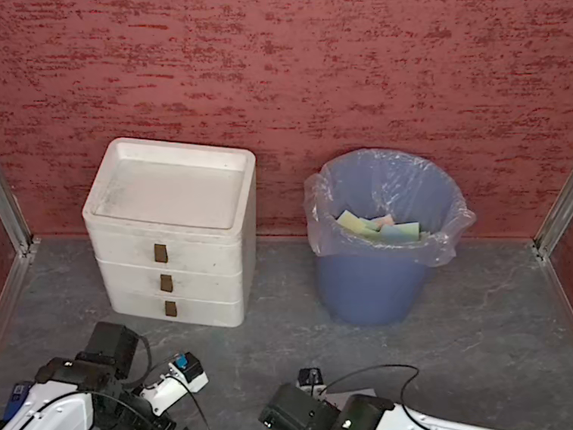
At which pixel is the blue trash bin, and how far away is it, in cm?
(371, 283), 98.3 cm
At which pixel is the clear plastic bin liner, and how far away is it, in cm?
(370, 202), 106.3 cm
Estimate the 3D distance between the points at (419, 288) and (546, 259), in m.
0.436
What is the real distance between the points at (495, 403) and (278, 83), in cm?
69.2
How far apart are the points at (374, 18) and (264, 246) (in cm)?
51.1
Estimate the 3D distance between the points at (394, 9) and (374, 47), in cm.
6.6
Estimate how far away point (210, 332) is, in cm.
107.1
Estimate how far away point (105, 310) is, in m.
1.104
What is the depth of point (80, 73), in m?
0.960
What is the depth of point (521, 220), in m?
1.227
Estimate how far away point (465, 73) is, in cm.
96.0
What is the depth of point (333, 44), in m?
0.918
